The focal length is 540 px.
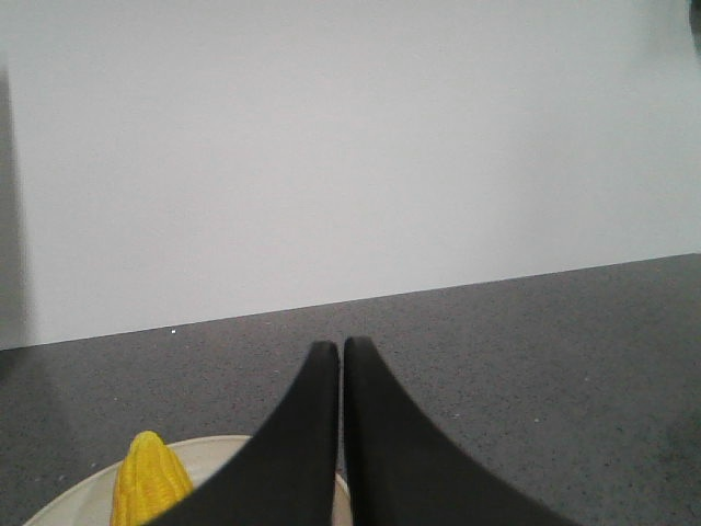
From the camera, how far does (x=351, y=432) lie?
0.318ft

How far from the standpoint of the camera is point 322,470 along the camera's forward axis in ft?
0.225

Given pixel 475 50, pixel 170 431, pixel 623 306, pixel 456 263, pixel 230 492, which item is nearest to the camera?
pixel 230 492

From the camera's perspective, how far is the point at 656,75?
2.149ft

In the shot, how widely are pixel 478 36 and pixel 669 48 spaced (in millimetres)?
239

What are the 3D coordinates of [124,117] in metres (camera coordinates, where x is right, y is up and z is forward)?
(-0.232, 0.135, 0.592)

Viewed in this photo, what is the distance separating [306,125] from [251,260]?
172 millimetres

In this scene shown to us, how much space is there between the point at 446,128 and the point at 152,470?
482mm

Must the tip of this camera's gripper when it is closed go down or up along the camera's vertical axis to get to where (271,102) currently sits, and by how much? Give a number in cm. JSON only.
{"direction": "up", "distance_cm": 18.7}

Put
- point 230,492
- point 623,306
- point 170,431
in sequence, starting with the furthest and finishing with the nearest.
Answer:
point 623,306, point 170,431, point 230,492

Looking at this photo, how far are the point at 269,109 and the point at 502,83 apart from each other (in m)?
0.273

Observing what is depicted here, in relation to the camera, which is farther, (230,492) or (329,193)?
(329,193)

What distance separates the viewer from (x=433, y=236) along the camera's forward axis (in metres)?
0.671

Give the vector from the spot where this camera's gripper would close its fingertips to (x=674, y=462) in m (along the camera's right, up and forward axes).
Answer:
(0.210, -0.108, 0.218)

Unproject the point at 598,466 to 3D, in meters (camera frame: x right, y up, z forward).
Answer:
(0.164, -0.141, 0.342)

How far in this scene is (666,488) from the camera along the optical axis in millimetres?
320

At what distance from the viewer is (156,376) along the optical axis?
1.685 feet

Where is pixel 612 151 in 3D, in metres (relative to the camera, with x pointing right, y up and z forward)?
(0.342, 0.112, 0.673)

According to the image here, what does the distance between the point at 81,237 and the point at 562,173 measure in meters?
0.577

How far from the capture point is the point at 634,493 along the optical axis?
0.318 metres

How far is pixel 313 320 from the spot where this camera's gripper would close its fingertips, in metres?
0.473

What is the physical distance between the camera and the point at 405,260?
67.3cm

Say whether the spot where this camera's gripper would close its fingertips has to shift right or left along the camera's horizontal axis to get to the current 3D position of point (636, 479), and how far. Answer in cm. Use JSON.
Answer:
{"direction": "right", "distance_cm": 18.1}

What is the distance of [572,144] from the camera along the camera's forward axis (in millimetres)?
664

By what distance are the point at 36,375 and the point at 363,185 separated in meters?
0.405

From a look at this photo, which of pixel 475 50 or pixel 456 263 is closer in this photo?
pixel 475 50
